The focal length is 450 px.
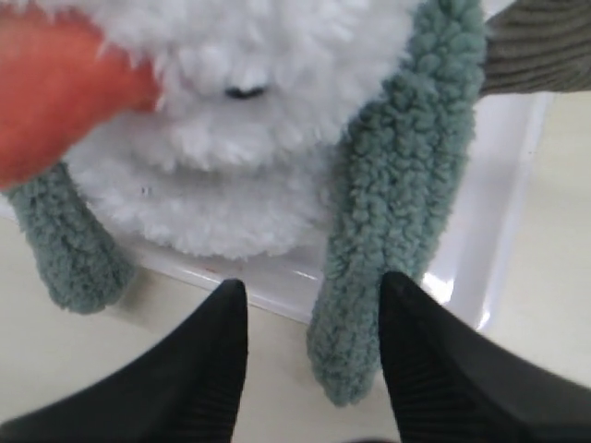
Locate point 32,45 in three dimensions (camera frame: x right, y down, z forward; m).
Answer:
(-0.038, -0.023, 0.066)

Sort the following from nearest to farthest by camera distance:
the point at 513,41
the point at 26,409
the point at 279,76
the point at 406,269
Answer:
the point at 279,76, the point at 513,41, the point at 406,269, the point at 26,409

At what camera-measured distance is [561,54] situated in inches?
4.43

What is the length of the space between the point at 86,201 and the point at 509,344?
187mm

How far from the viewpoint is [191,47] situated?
6.8 centimetres

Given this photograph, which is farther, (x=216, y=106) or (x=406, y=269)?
(x=406, y=269)

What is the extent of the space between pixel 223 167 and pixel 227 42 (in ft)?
0.102

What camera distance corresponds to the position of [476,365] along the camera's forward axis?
7.2cm

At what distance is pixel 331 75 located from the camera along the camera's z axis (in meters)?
0.080

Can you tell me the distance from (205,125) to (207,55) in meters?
0.017

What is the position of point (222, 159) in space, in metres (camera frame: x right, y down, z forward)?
(-0.015, -0.009, 0.091)

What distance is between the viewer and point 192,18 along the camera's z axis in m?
0.065

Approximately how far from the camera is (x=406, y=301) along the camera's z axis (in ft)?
0.319

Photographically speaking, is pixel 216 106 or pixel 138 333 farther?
pixel 138 333

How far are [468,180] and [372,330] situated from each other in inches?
4.22

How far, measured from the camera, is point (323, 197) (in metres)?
0.135

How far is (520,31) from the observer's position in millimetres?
111

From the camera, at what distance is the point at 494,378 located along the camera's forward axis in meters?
0.067

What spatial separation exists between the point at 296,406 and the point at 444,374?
15.1 centimetres

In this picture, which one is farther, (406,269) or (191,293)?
(191,293)

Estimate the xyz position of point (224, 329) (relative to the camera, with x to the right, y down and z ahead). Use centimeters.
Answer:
(-1.4, 2.5, 9.2)

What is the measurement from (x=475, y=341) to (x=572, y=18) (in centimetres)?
7.9

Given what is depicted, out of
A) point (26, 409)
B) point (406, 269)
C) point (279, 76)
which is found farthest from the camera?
point (26, 409)
